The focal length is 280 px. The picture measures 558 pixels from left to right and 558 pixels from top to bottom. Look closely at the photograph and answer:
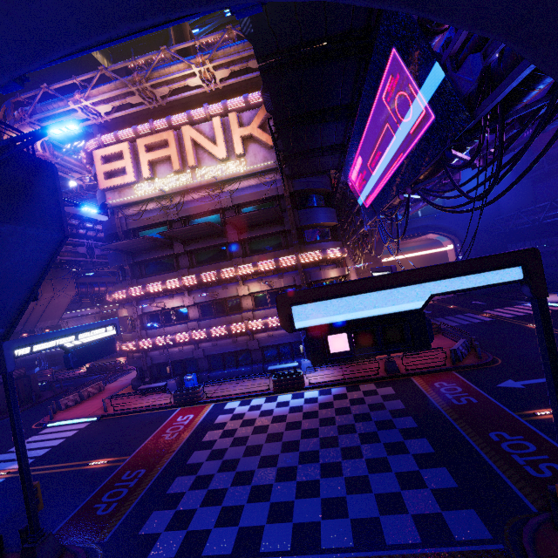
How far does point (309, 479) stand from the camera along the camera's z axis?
35.4 ft

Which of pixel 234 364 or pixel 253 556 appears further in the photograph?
pixel 234 364

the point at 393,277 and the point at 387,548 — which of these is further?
the point at 387,548

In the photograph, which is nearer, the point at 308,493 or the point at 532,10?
the point at 532,10

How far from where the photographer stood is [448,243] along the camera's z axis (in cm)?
4978

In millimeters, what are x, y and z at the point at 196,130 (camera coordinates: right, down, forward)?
(-6852, -12363, 23203)

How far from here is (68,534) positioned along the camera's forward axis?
10.3 m

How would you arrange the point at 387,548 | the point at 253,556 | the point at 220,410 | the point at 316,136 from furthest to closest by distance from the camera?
the point at 220,410 > the point at 316,136 > the point at 253,556 > the point at 387,548

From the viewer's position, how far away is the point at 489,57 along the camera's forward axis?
6543 millimetres

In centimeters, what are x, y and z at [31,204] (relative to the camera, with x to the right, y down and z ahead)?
(-817, -246, 922)

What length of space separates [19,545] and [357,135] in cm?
2268

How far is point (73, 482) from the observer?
13.5m

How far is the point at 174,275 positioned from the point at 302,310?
2109cm

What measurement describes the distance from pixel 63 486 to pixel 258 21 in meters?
21.0

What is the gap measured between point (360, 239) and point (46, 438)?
2974 cm

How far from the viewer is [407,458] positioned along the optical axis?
430 inches

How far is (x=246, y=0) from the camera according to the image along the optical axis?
421 centimetres

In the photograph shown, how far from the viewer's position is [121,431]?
18.3 metres

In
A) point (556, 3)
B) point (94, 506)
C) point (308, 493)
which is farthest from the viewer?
point (94, 506)

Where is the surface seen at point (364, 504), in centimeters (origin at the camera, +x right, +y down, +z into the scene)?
(280, 742, 918)

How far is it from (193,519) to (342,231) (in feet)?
118

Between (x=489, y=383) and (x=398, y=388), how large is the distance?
4.73 m

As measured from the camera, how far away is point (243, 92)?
2708cm
